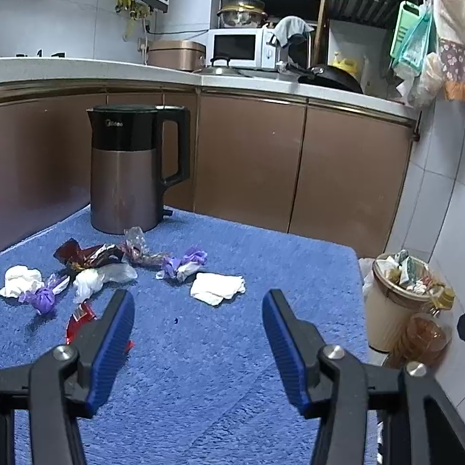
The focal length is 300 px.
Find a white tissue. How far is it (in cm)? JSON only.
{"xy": [209, 287], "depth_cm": 40.3}
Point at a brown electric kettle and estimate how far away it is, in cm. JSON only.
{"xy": [129, 186], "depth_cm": 53.4}
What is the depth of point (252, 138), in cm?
116.0
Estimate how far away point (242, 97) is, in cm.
111.3
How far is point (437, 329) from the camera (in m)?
0.607
